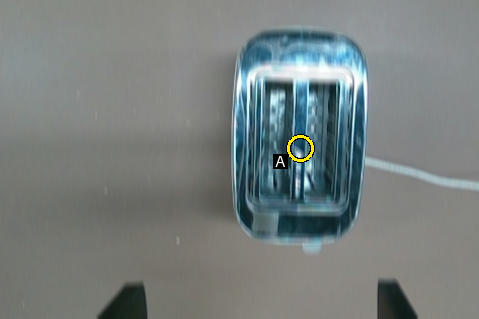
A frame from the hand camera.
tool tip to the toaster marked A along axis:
291 millimeters
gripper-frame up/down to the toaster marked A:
up by 24 millimeters
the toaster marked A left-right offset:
right by 28 millimeters
